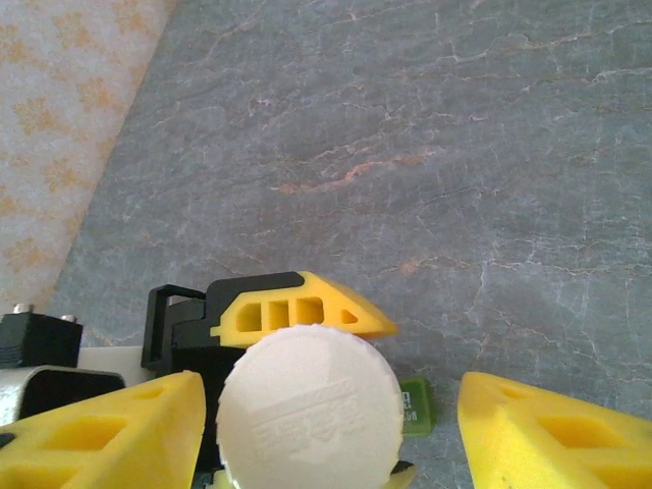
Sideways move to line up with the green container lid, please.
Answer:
0.065 m to the right
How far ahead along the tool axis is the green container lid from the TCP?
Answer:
Approximately 0.134 m
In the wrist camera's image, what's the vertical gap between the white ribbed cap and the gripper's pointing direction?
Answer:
0.003 m down
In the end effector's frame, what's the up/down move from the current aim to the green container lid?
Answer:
0.168 m down
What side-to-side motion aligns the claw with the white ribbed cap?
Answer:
0.005 m to the left
